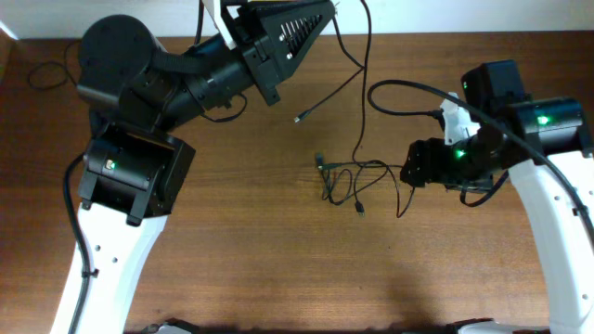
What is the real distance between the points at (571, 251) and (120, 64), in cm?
42.5
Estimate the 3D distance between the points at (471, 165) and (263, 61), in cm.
31.6
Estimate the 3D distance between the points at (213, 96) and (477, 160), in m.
0.335
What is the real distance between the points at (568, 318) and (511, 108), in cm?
20.9
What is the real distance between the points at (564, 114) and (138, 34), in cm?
40.2
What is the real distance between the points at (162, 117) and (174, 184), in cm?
6.2
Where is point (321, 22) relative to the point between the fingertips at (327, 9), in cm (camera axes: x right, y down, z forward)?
-0.6, 1.4, -0.3
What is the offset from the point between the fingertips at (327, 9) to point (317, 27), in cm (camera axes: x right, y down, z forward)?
-0.9, 1.8, -0.2
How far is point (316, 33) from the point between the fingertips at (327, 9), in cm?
2.6
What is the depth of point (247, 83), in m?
0.407
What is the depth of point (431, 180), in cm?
57.6
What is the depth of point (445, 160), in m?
0.584
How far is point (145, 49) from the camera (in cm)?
31.5
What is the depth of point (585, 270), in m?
0.391
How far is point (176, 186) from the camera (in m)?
0.398
